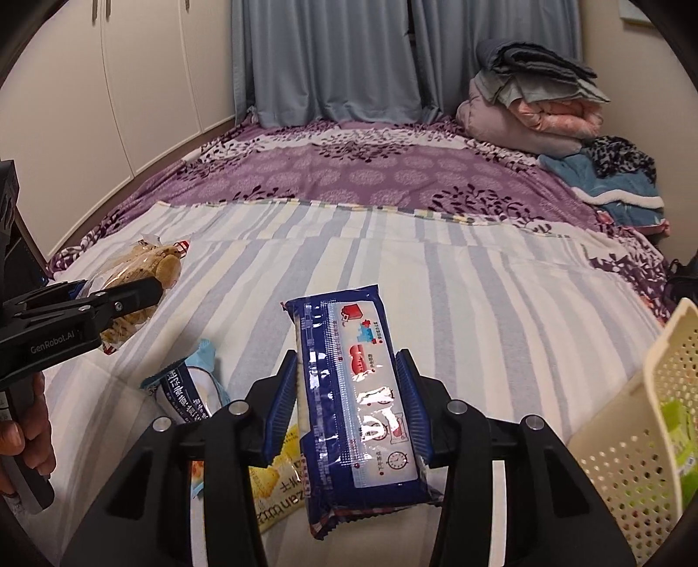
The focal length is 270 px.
What's the camera's distance to pixel x=394, y=462? Roughly is fine.

8 centimetres.

Ranking the light blue snack packet at x=191, y=384 and the blue cracker packet at x=356, y=401 by distance from the camera, which comes out farther?

The light blue snack packet.

Estimate the camera's range to pixel x=142, y=169. Roughly is fine.

69 centimetres.

Tell me the distance from the viewpoint to the yellow snack packet at x=274, y=488. Roughly is fine.

13 centimetres.

how much farther is pixel x=486, y=199 compared to pixel x=487, y=288
Roughly is fine.

31 centimetres.

How far from the camera would you say pixel x=408, y=166 is? Roughly is fine.

71 centimetres.

Guess how far pixel x=304, y=165 is from the lens. Roughly is fine.

74 centimetres.

I'd like the distance from the camera to pixel x=154, y=324. Roughly is fine.

25 centimetres.

